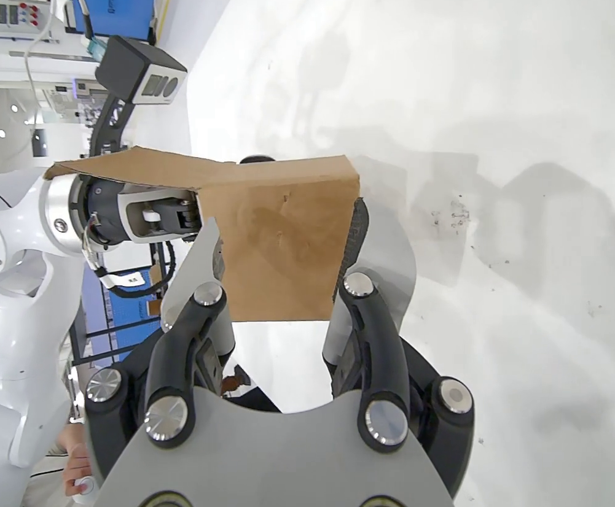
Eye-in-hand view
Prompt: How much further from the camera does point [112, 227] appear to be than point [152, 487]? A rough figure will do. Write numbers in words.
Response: fifteen centimetres

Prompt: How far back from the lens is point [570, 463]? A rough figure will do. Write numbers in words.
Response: fifteen centimetres

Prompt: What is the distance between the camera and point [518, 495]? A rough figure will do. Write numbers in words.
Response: eighteen centimetres

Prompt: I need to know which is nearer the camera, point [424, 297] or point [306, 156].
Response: point [424, 297]

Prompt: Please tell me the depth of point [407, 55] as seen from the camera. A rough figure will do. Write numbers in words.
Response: eighteen centimetres

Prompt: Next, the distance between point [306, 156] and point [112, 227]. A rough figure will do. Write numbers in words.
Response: eighteen centimetres

